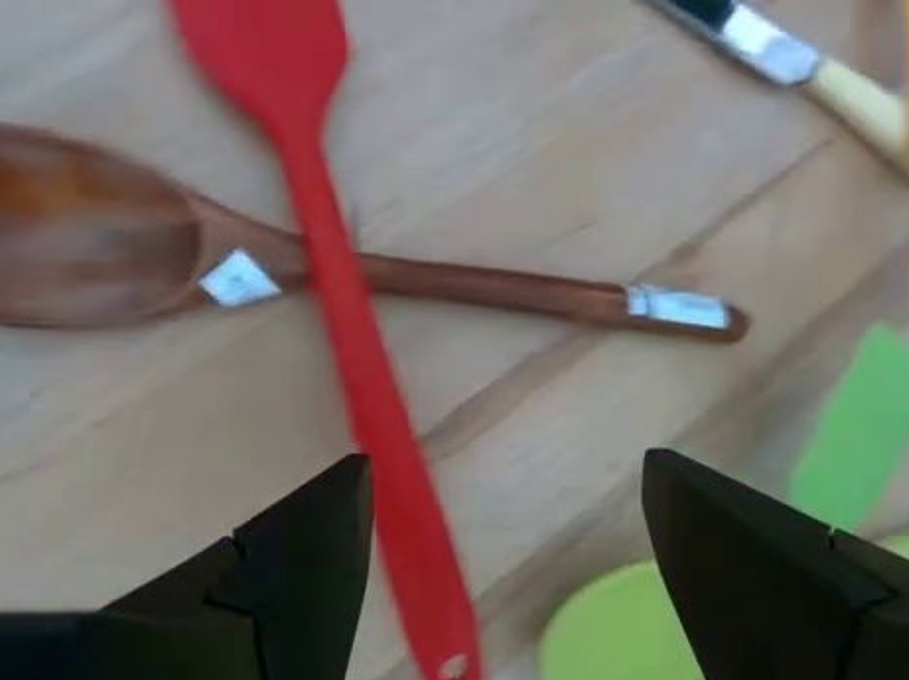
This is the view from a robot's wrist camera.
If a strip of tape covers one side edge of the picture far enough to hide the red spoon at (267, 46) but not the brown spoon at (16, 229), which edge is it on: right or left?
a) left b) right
b
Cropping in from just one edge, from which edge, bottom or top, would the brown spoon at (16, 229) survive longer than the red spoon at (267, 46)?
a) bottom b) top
b
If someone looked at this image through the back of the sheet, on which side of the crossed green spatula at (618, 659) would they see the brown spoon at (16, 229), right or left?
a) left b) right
b
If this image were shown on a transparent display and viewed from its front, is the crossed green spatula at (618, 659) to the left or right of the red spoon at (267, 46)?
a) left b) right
b
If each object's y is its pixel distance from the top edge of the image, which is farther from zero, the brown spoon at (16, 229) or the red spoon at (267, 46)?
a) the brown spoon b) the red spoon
a
